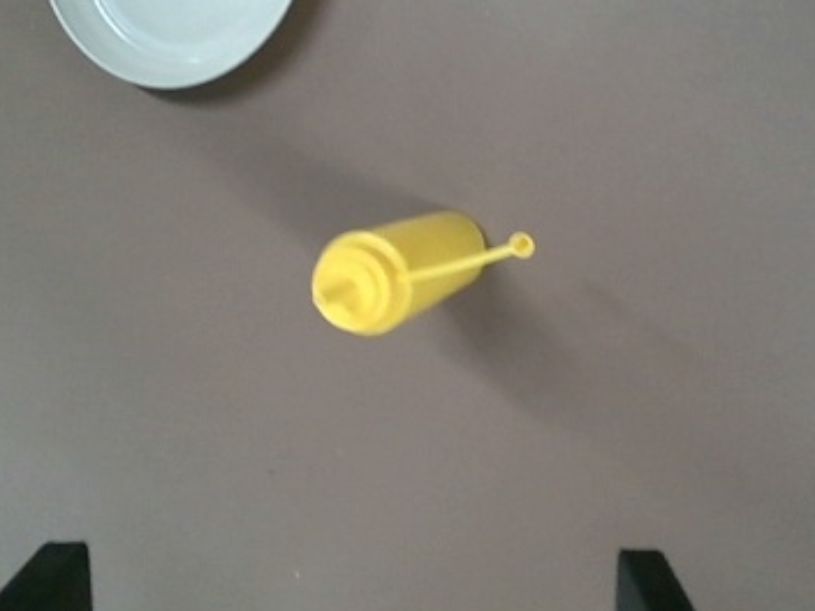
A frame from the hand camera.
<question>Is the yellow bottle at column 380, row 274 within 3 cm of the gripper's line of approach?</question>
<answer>Yes</answer>
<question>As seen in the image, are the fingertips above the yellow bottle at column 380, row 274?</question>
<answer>No</answer>
